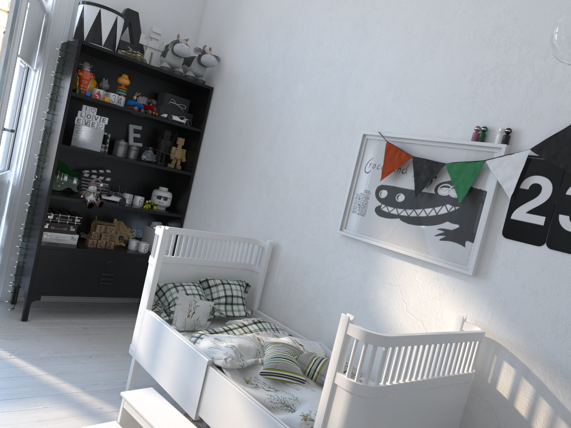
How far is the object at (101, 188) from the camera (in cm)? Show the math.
Edges: (79, 182), (110, 182)
Real size: about 20.6 cm
Size in the image = 110 - 79 = 31 px
Focal length: about 490 px
Depth = focal length * real size / size in the image = 490 * 20.6 / 31 = 325.6 cm
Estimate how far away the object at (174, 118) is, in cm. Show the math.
Edges: (161, 114), (191, 123)
Real size: about 21.5 cm
Size in the image = sqrt((191 - 161)^2 + (123 - 114)^2) = 31 px
Depth = focal length * real size / size in the image = 490 * 21.5 / 31 = 339.8 cm
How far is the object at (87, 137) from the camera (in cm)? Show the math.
Edges: (73, 134), (102, 140)
Real size: about 18.6 cm
Size in the image = sqrt((102 - 73)^2 + (140 - 134)^2) = 30 px
Depth = focal length * real size / size in the image = 490 * 18.6 / 30 = 303.8 cm
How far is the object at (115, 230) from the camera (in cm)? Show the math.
Edges: (80, 233), (132, 238)
Real size: about 35.5 cm
Size in the image = sqrt((132 - 80)^2 + (238 - 233)^2) = 52 px
Depth = focal length * real size / size in the image = 490 * 35.5 / 52 = 334.5 cm
